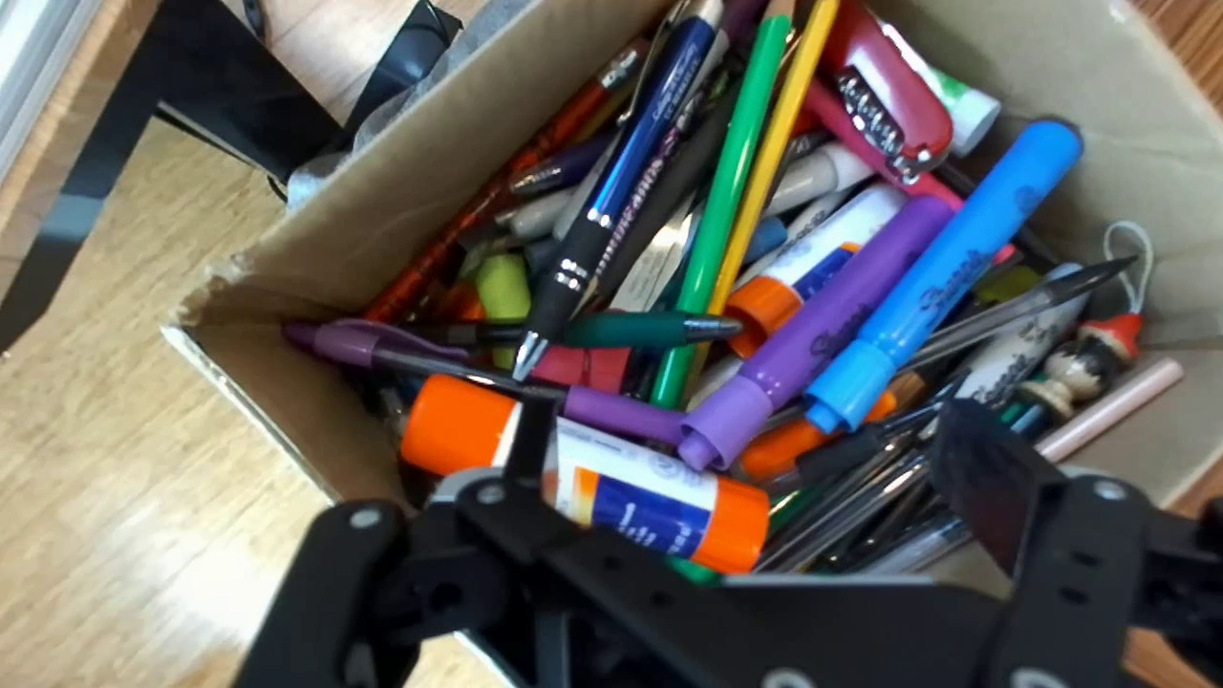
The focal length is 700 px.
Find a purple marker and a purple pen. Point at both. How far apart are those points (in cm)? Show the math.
Purple marker: at (825, 323), depth ≈ 20.7 cm
Purple pen: at (478, 376), depth ≈ 20.8 cm
Offset in the image plane ≈ 10.4 cm
Depth offset = 20.8 − 20.7 = 0.1 cm
Total distance = √(offset in the image plane² + depth offset²) = √(10.4² + 0.1²) = 10.4 cm
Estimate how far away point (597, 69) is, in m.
0.222
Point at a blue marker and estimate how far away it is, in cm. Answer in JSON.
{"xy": [946, 275], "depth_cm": 20.7}
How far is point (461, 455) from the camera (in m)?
0.190
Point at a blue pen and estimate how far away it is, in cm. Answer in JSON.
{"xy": [616, 182], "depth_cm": 20.6}
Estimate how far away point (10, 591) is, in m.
1.188
